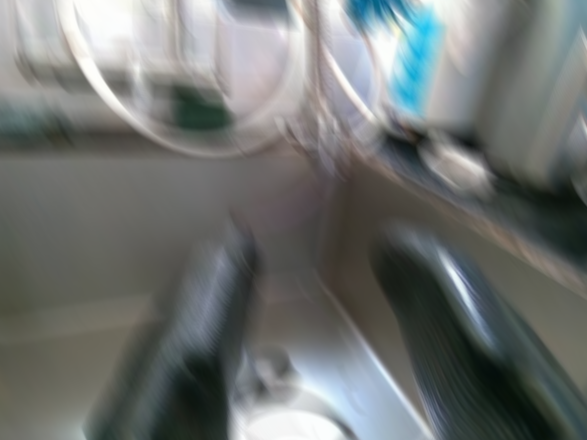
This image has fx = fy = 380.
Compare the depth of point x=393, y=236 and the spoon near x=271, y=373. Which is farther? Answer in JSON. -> {"value": "spoon near x=271, y=373"}
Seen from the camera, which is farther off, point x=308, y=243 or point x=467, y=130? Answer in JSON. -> {"value": "point x=308, y=243"}
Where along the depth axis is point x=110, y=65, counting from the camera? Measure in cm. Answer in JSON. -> {"value_cm": 34.4}
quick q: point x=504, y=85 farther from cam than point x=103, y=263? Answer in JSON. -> {"value": false}
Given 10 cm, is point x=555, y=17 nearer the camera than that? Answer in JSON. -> {"value": false}
